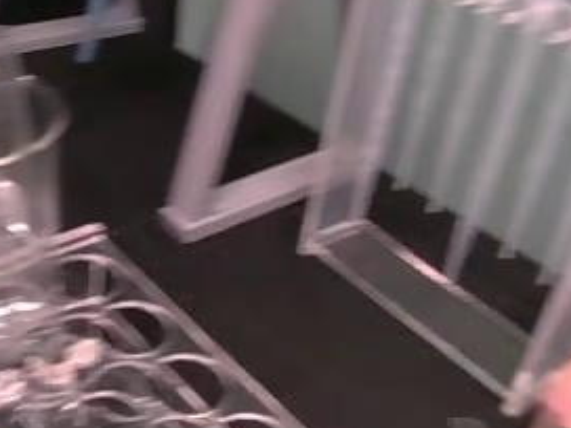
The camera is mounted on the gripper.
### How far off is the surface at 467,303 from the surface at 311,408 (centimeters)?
Approximately 13cm.

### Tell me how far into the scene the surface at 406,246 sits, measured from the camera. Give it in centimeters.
It's about 52cm away.

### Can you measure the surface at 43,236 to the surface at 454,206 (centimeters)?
Roughly 64cm.

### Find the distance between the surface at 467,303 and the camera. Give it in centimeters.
It's about 48cm away.

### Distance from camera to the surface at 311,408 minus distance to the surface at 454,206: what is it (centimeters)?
That's about -52cm.

